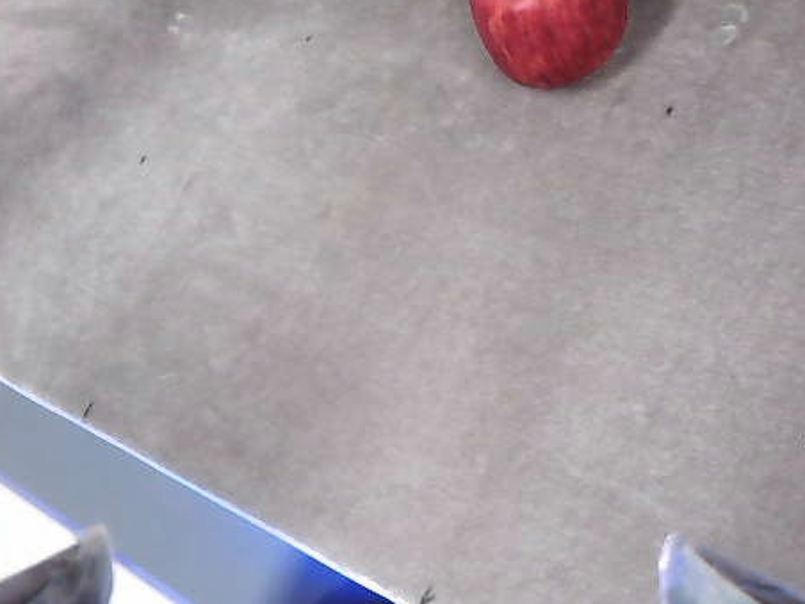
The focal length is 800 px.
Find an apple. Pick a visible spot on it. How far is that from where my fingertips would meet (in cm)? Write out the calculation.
Where the fingertips would meet: at (392, 556), depth: about 13.4 cm
Apple: at (547, 24), depth: about 35.2 cm
Ahead = object depth - fingertip depth = 35.2 - 13.4 = 21.8 cm
Right of the fingertips: about 6.7 cm
Down from the fingertips: about -19.1 cm
Distance = sqrt(ahead^2 + right^2 + down^2) = sqrt(21.8^2 + 6.7^2 + (-19.1)^2) = 29.7 cm
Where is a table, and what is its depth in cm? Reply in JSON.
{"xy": [342, 298], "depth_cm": 40.6}
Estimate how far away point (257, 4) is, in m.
0.499
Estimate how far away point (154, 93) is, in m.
0.504
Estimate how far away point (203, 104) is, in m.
0.486
